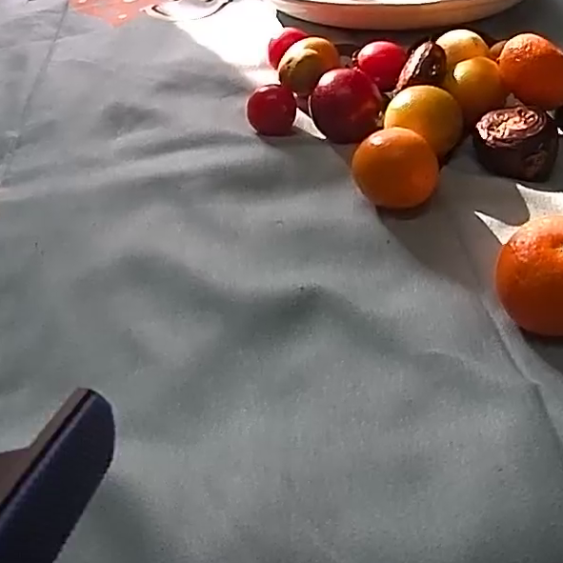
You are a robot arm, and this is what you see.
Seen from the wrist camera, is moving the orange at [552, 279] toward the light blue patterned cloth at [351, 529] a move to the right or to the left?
Left.
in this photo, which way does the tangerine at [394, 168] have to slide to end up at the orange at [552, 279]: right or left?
Right.
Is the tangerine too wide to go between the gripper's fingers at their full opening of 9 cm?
Nope.
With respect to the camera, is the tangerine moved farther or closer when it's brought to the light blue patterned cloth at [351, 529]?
Closer.
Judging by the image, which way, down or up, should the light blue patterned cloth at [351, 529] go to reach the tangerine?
Up.
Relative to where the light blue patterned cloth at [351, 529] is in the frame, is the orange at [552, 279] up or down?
Up.
